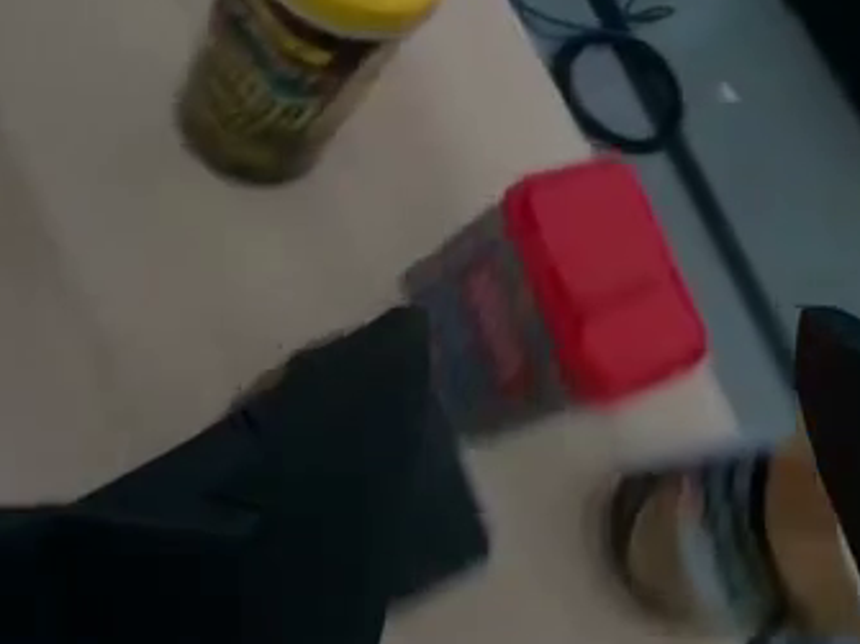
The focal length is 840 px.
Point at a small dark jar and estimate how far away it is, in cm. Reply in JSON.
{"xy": [696, 534], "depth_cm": 23.9}
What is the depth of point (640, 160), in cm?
165.1
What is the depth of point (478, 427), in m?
0.267
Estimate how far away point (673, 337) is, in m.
0.229
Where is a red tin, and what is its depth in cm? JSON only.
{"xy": [568, 288], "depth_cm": 21.9}
